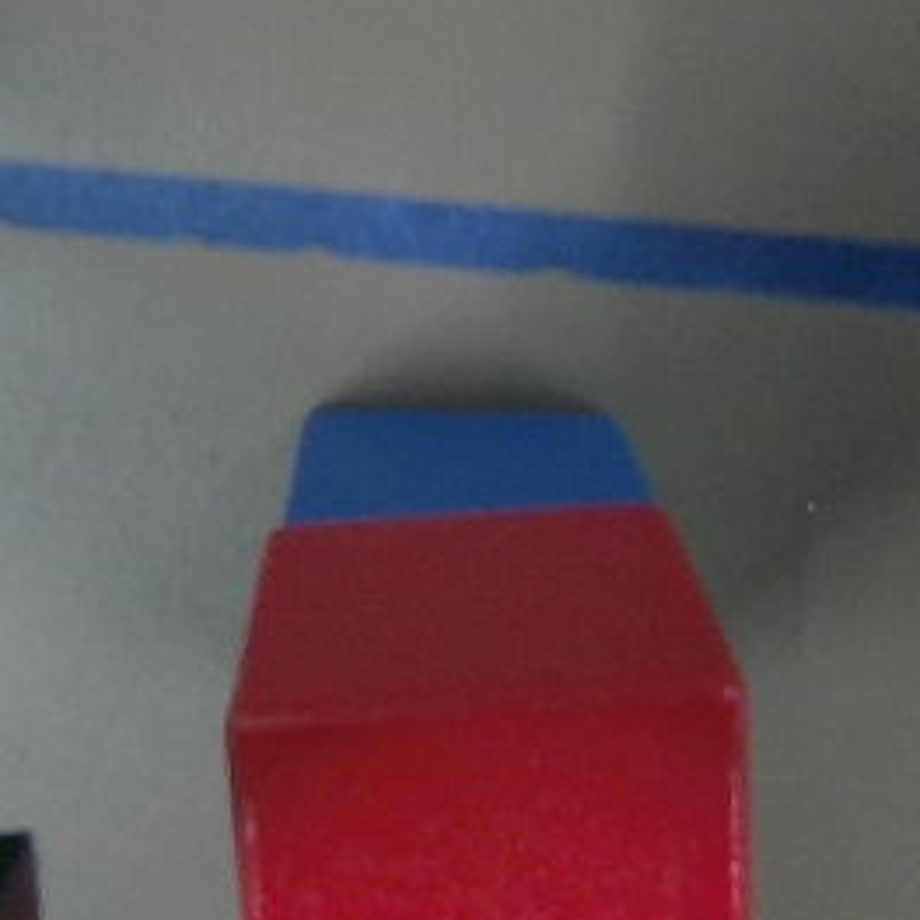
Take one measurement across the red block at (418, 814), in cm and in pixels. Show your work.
True span ≈ 4.9 cm
Edge pixels: (237, 818), (744, 808)
Apparent span = √((744 − 237)² + (818 − 808)²) = 507 px
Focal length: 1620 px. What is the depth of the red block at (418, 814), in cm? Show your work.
Depth = focal length × true span ÷ apparent span = 1620 × 4.9 ÷ 507 = 15.7 cm
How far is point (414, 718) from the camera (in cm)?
15.3
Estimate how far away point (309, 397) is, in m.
0.246
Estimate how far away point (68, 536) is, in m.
0.251
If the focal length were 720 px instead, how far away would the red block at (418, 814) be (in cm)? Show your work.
Depth = focal length × true span ÷ apparent span = 720 × 4.9 ÷ 507 = 7.0 cm
